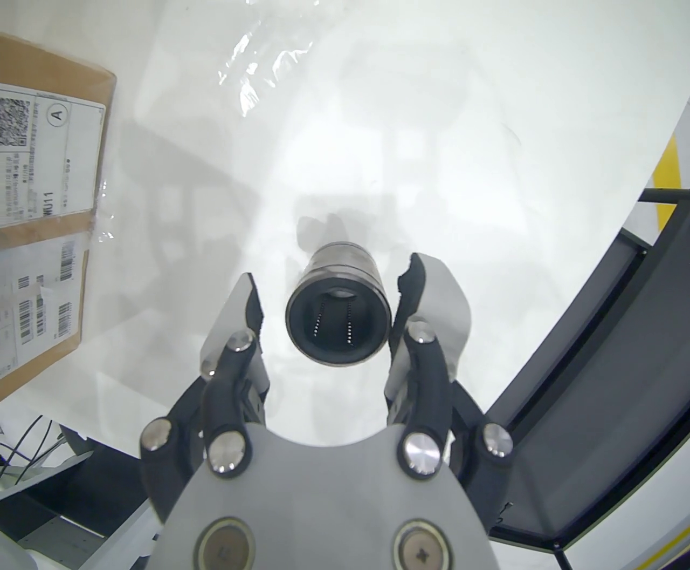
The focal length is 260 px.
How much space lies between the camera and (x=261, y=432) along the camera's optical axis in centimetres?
6.2

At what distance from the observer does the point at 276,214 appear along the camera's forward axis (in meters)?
0.18

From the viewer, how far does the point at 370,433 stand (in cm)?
23.3

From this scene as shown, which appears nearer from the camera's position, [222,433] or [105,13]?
[222,433]

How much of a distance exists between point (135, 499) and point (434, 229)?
786 mm

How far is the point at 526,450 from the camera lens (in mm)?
474

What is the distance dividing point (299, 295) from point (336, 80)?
12.7 cm

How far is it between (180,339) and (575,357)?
60.3 centimetres

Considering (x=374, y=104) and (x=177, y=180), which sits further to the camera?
(x=177, y=180)

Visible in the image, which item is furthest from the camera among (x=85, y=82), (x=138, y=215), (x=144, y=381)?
(x=144, y=381)

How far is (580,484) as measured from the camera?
0.49m

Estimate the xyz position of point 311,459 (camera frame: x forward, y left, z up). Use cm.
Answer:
(5.7, 0.5, -4.2)

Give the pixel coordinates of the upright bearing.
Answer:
(338, 318)

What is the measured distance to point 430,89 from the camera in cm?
14.3

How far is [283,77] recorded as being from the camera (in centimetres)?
14.8

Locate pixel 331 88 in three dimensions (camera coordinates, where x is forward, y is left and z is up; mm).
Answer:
(148, 1, 109)

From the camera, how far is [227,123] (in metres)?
0.16

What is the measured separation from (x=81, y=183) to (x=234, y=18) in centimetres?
14.8
